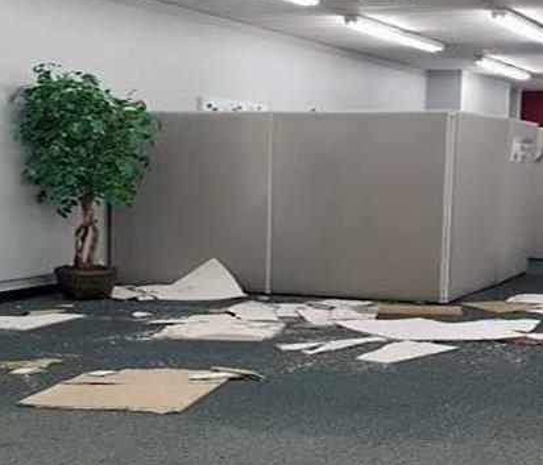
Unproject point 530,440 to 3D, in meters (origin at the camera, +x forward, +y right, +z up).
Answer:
(3.68, 1.04, -0.84)

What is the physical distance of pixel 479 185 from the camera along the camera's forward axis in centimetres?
727

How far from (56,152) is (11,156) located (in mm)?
461

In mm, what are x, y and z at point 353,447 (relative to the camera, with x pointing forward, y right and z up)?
(3606, 320, -833)

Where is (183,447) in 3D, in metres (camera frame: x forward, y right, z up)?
(3.60, -0.33, -0.82)

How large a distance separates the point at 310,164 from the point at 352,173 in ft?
1.16

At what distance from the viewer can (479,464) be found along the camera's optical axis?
3.40m

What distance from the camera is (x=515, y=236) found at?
830 centimetres

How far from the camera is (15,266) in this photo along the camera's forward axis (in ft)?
23.3

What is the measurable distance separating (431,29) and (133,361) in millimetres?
6134

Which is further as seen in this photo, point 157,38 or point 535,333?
point 157,38

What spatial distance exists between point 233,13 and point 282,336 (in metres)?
4.38

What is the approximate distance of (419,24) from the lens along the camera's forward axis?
954 centimetres

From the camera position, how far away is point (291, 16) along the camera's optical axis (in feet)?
30.0

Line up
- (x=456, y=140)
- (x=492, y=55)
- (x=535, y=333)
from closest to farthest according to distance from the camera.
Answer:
(x=535, y=333)
(x=456, y=140)
(x=492, y=55)

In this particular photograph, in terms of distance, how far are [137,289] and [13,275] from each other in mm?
959

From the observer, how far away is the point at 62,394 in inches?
170

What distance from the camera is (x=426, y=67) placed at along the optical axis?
13654mm

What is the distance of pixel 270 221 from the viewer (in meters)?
7.41

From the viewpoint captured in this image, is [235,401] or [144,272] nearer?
[235,401]

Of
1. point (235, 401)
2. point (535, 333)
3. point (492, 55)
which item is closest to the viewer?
point (235, 401)

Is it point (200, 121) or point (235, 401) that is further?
point (200, 121)

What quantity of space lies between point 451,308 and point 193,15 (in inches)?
158
